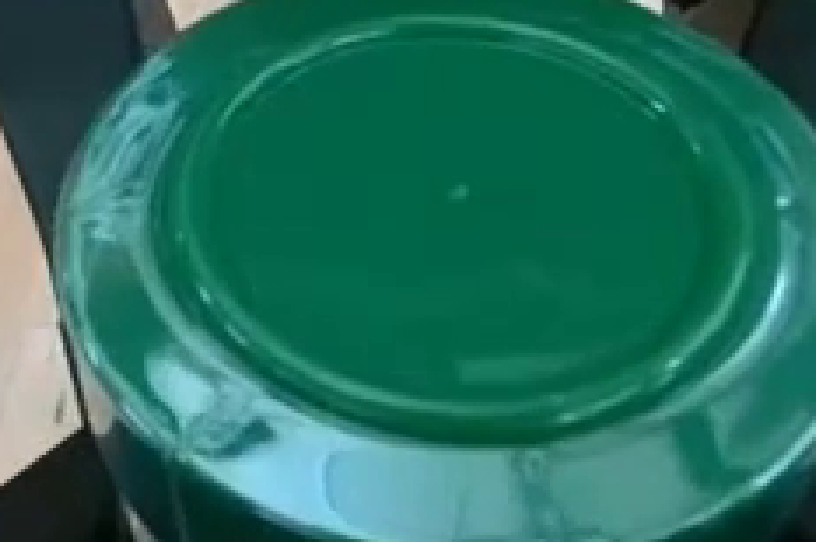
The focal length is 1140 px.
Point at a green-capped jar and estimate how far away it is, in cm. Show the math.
Position in the image: (460, 246)
Edges: (90, 133), (801, 488)
Apparent span = sqrt((801 - 90)**2 + (488 - 133)**2) = 795 px
True span ~ 4.6 cm
Distance = focal length * true span / apparent span = 1140 * 4.6 / 795 = 6.6 cm
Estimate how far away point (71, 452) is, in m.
0.09
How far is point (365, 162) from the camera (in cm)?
6.9
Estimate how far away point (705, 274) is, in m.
0.06
